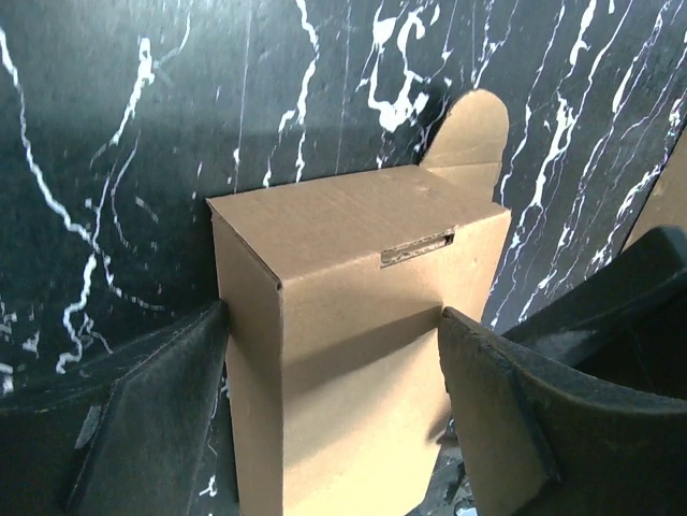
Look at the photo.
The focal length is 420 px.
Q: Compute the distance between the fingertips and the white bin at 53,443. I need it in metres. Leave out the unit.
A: can't see any white bin
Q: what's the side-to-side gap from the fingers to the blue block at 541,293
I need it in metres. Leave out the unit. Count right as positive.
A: blue block not visible
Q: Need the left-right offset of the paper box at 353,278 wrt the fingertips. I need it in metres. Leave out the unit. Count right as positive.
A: 0.007
